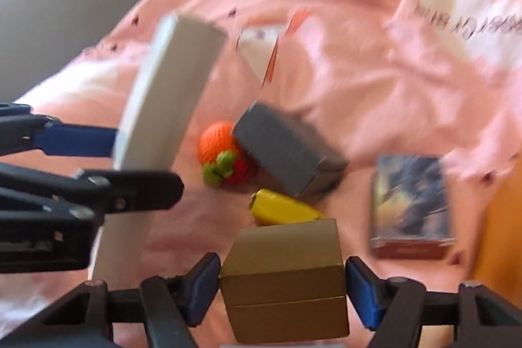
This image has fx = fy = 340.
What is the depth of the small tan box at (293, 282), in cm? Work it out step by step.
Actual size ≈ 4.5 cm
Endpoints: (221, 290), (344, 277)
Apparent size = √((344 - 221)² + (290 - 277)²) = 124 px
Distance from the camera = focal length × actual size / apparent size = 340 × 4.5 / 124 = 12.3 cm
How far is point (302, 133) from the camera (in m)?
0.251
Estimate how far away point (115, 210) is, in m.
0.120
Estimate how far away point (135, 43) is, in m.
0.409
